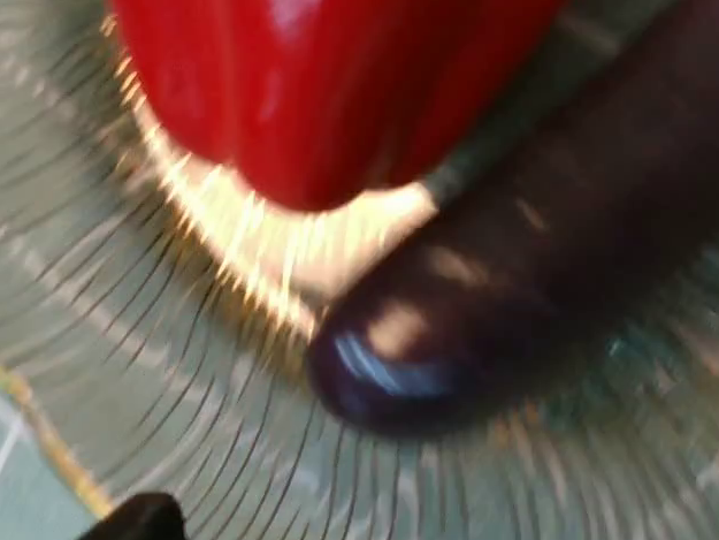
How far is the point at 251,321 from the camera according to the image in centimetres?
21.5

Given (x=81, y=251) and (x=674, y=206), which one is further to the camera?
(x=81, y=251)

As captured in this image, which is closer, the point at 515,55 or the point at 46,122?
the point at 515,55

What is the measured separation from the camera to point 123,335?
21.2 cm

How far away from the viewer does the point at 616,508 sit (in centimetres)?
19.2

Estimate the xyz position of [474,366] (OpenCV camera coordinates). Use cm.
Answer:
(1.8, 1.5, 16.4)

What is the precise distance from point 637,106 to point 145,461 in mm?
116

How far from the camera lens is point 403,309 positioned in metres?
0.17

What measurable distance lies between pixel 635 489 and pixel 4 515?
0.508 feet

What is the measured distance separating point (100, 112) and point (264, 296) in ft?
0.16

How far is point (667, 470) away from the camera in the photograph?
190 millimetres

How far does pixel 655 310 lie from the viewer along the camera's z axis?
0.621ft

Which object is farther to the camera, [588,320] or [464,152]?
[464,152]

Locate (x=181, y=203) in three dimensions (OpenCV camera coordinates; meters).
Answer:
(-0.037, -0.014, 0.218)

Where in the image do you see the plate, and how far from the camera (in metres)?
(346, 503), 0.201 metres

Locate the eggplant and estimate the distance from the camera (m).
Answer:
[553,251], 0.157 m

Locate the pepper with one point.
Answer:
(336, 8)

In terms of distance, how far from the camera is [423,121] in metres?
0.17

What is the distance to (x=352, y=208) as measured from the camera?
209 mm

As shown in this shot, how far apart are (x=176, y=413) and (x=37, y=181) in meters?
0.06
